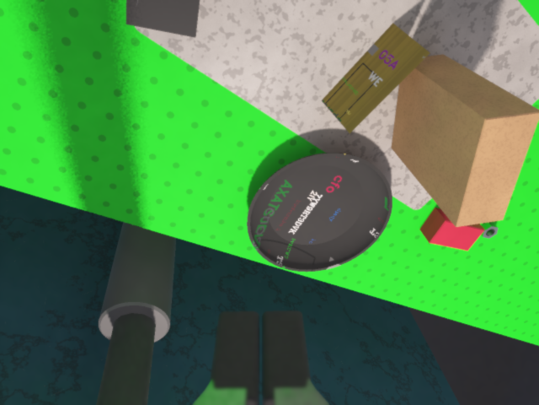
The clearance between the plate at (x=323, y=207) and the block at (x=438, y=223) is 66 mm.
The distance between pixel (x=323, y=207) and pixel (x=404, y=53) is 192 mm.
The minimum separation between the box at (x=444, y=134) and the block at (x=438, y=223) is 97 mm.
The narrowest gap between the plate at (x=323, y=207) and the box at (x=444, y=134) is 23 mm.
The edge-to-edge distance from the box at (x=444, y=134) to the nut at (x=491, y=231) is 170 mm.
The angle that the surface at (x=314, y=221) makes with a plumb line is 90 degrees.
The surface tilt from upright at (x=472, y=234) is 90 degrees.
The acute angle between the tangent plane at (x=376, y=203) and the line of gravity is 52 degrees.
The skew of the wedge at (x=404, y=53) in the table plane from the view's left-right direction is 49 degrees.
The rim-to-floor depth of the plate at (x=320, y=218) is 21 mm.
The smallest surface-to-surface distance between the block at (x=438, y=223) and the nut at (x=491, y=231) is 22 mm.
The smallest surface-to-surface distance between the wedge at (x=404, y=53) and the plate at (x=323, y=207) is 33 mm.
